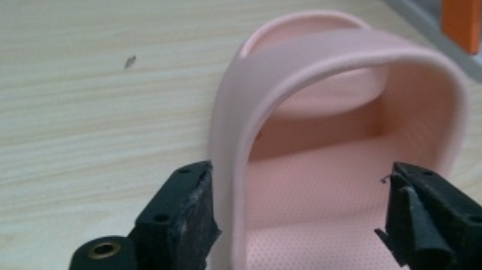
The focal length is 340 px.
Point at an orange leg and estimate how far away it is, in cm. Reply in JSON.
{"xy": [462, 24], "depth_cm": 25.6}
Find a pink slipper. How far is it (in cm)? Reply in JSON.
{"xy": [304, 199], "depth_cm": 17.5}
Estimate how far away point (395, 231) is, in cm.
9.4
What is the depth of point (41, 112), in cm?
20.0
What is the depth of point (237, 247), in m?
0.101
